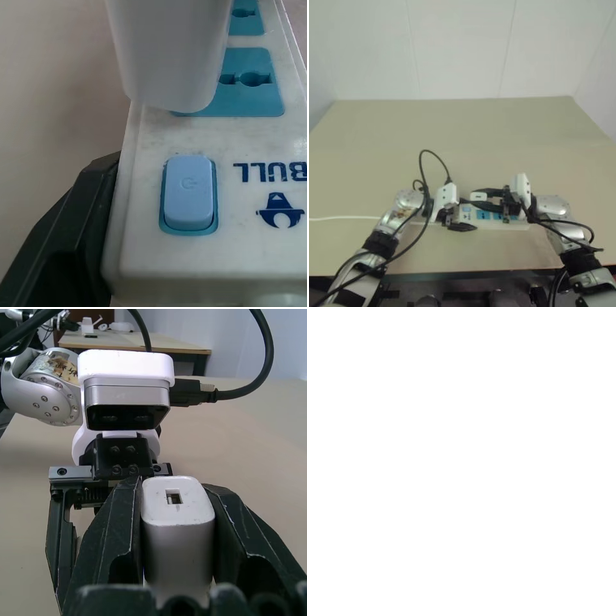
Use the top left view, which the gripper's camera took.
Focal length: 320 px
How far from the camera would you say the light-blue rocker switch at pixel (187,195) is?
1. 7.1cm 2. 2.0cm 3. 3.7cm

1

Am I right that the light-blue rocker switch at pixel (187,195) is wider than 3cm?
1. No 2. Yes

1

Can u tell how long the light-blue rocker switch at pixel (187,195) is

1.9cm

